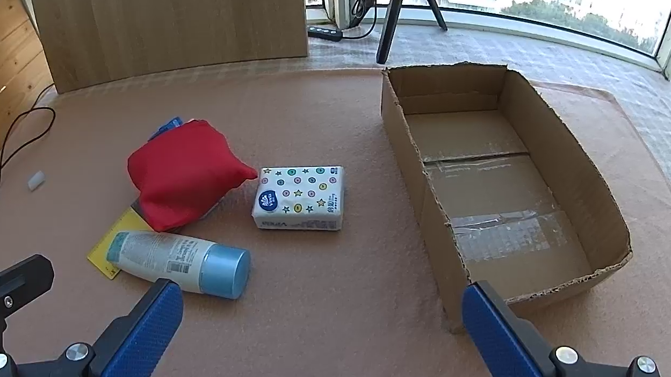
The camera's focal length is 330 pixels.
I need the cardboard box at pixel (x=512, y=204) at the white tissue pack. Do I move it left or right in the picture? left
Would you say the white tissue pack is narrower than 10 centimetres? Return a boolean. true
